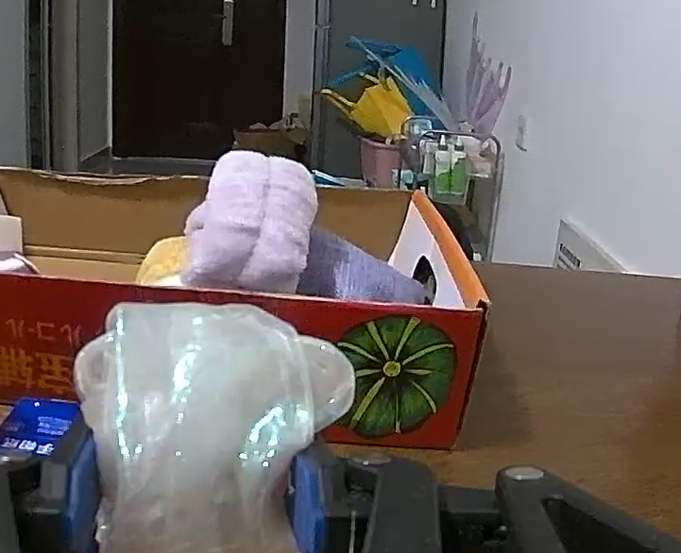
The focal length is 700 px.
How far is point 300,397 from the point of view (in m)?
0.121

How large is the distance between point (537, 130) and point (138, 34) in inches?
140.08

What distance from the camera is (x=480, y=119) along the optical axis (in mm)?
2231

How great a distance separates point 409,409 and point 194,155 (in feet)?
15.302

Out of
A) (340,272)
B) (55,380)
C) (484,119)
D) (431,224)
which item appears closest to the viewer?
(55,380)

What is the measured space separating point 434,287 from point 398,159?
2.156m

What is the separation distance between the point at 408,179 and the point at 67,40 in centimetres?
244.2

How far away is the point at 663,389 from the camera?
392 mm

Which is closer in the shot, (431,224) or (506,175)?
(431,224)

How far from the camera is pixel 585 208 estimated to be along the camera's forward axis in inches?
54.23

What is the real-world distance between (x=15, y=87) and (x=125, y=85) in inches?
60.47

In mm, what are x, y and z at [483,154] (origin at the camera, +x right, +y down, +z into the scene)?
(410, -338, 1947)

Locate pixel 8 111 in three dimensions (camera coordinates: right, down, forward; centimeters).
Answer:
(-156.0, -79.7, 302.7)

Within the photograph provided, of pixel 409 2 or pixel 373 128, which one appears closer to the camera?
pixel 373 128

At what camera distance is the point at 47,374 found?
0.968 feet

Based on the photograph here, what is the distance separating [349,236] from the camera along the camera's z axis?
19.94 inches

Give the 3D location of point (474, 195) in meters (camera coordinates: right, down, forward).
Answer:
(0.409, -0.238, 2.095)

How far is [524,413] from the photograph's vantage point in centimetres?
35.3

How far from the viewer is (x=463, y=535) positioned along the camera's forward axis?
0.312ft

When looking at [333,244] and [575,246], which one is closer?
[333,244]

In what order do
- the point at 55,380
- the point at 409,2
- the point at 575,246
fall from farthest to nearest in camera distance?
1. the point at 409,2
2. the point at 575,246
3. the point at 55,380

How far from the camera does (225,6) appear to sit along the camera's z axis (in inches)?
174.16

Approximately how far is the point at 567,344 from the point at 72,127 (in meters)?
3.766
